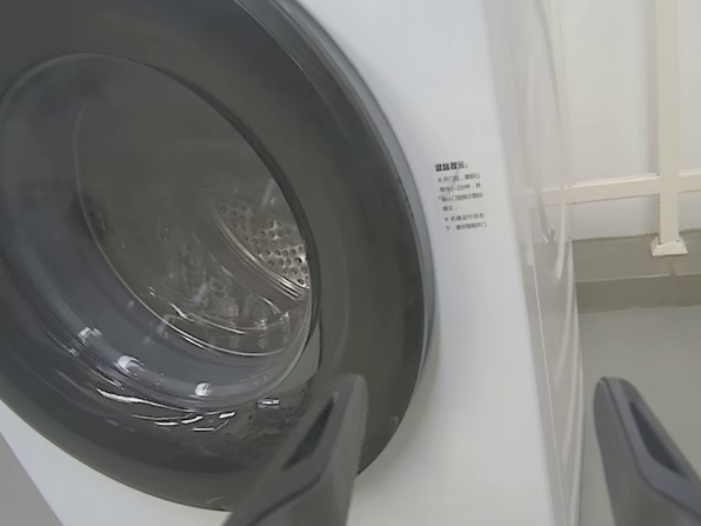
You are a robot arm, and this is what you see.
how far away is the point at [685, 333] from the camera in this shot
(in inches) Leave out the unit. 39.8
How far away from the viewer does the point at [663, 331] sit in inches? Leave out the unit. 41.0
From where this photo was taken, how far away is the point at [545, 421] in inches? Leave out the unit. 17.4
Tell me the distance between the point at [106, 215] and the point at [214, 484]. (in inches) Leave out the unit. 10.2
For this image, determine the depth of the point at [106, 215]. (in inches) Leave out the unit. 22.5
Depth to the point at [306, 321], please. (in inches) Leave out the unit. 19.8
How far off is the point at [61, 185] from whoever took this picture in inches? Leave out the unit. 22.1
